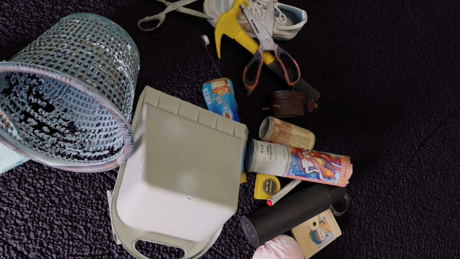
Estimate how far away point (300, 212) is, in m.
0.673
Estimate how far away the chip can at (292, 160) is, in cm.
70.5
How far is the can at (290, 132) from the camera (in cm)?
74.0
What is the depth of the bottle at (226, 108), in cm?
68.8
